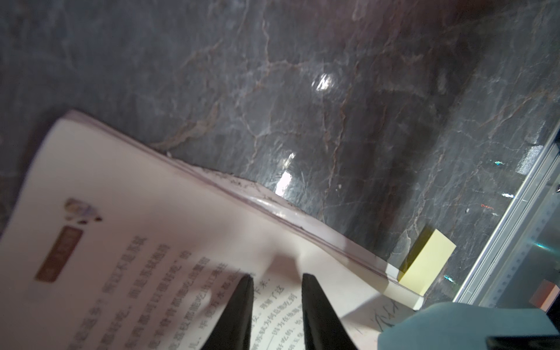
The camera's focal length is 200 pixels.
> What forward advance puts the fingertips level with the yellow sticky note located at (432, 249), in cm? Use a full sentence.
The axial distance from the jaws to the yellow sticky note located at (432, 249) is 5.5 cm.
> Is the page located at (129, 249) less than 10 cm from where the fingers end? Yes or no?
Yes.
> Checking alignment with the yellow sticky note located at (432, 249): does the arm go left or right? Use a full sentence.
With the gripper as reference, the yellow sticky note located at (432, 249) sits to the right.
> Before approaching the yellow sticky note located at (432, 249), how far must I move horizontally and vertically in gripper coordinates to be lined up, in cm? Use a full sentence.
The alignment correction needed for the yellow sticky note located at (432, 249) in the end effector's frame is 12.8 cm right and 3.8 cm down.
